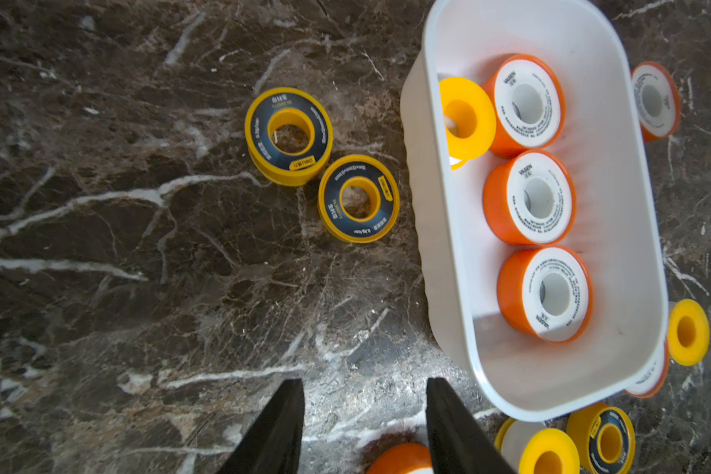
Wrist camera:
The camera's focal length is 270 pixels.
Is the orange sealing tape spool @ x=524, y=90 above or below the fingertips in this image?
In the image, the orange sealing tape spool @ x=524, y=90 is above the fingertips.

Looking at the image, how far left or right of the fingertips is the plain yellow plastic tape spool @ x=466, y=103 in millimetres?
It's 76 mm to the right.

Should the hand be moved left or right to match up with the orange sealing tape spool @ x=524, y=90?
Right, as far as I can tell.

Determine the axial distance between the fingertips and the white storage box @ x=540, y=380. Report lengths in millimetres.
About 58 mm along the axis.

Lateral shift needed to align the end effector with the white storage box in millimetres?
119 mm to the right or so.

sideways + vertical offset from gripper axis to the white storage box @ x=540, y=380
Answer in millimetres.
The sideways and vertical offset from the gripper's axis to the white storage box @ x=540, y=380 is 119 mm to the right and 72 mm down.

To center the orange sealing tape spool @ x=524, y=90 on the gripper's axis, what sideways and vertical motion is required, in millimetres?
Go 131 mm to the right and 90 mm up.

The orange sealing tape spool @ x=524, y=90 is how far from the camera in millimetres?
Its depth is about 218 mm.

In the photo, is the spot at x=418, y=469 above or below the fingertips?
In the photo, the spot at x=418, y=469 is below the fingertips.

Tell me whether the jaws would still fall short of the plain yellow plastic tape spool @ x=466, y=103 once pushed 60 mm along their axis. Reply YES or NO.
YES

